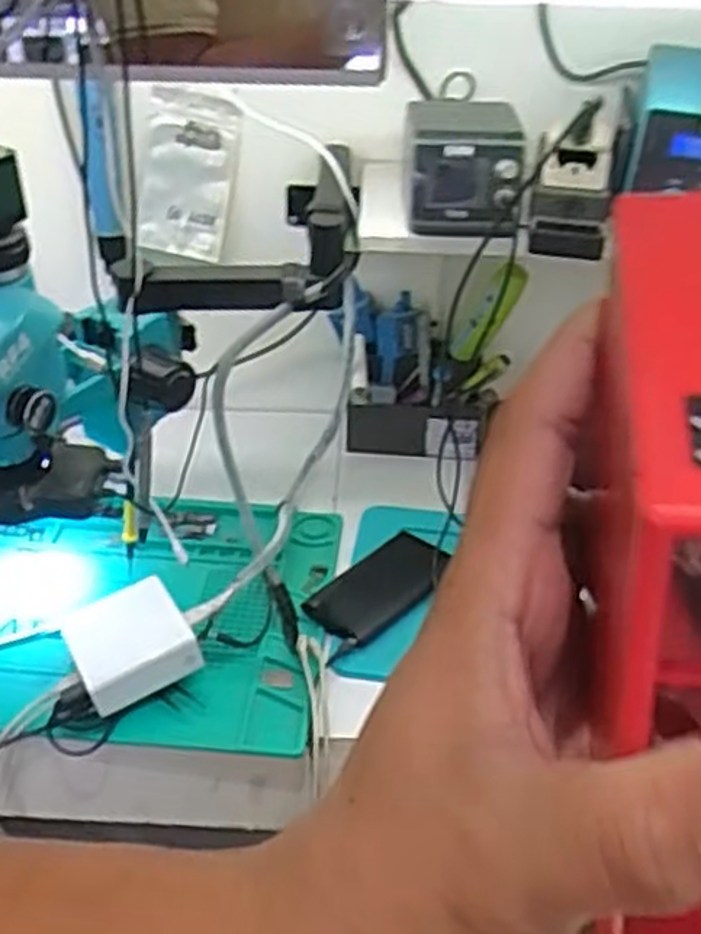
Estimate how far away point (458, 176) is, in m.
0.77
